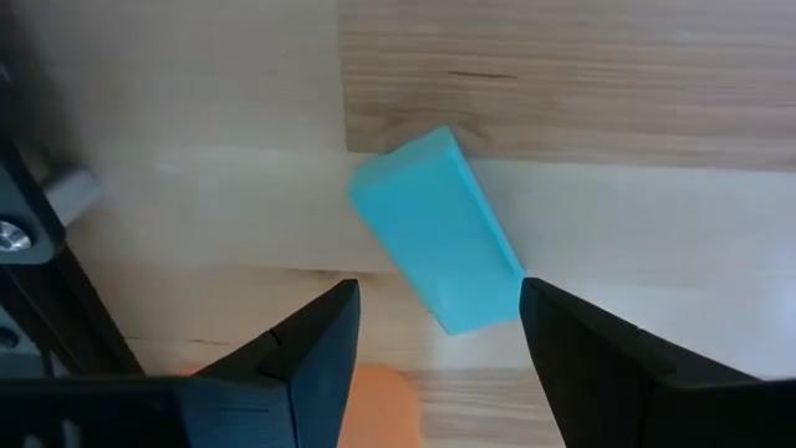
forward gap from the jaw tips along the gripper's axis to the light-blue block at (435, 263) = 1.1 centimeters
